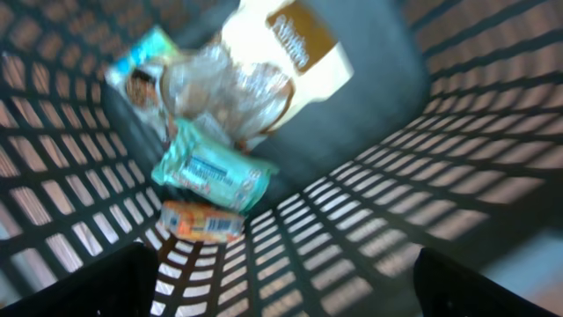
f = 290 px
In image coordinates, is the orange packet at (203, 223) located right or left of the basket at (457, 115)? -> left
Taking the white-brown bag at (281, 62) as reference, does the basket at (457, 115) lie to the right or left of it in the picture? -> right
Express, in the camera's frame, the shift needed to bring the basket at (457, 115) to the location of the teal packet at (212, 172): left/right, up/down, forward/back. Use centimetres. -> left by 25.3 / down by 5.8 / forward by 2.1
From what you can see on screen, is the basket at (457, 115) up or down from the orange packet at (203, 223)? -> up
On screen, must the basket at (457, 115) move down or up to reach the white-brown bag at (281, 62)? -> up
